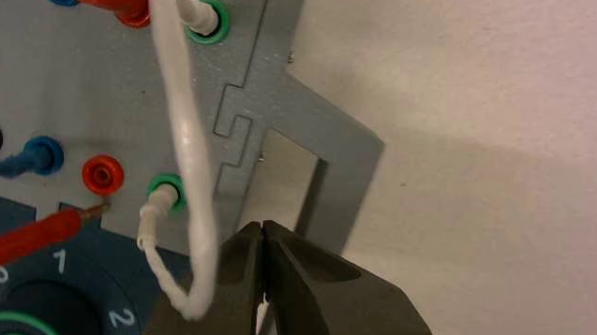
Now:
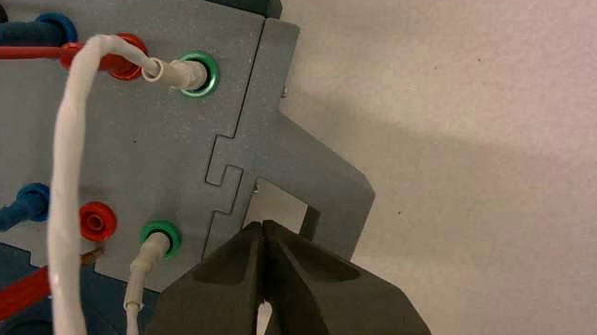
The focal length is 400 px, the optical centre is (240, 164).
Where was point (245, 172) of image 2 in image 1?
[254, 123]
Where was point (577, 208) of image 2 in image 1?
[581, 178]
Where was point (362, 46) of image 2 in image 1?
[368, 14]
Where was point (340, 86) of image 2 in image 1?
[346, 55]
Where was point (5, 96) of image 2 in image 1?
[12, 47]
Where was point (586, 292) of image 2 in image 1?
[588, 264]
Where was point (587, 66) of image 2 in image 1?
[593, 35]
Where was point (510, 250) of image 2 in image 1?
[514, 221]
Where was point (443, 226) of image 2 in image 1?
[447, 198]
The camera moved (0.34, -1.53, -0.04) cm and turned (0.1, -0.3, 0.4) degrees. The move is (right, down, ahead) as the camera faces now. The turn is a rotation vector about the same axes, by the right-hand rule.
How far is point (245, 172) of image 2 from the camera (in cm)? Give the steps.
Same point in image 1: (254, 123)
Lens distortion: small
Corrected for the turn = (254, 123) rotated by (-0.1, 0.3, -0.4) degrees = (256, 124)
Parallax in y = 124 − 172 = -48 px
Pixels from centre = 124 − 164 = -40 px
Depth = (focal length × move down − pixels from centre × move ahead) / parallax = (400 × (-1.53) − (-40) × (-0.04)) / (-48) = (-612 − 1.6) / (-48) = -613.6 / (-48) = 12.8 cm
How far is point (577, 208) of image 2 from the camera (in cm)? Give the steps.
Same point in image 1: (581, 178)
Lens distortion: small
Corrected for the turn = (581, 178) rotated by (-0.1, 0.3, -0.4) degrees = (585, 176)
Parallax in y = 176 − 208 = -32 px
Pixels from centre = 176 − 164 = 12 px
Depth = (focal length × move down − pixels from centre × move ahead) / parallax = (400 × (-1.53) − 12 × (-0.04)) / (-32) = (-612 − (-0.48)) / (-32) = -611.52 / (-32) = 19.1 cm
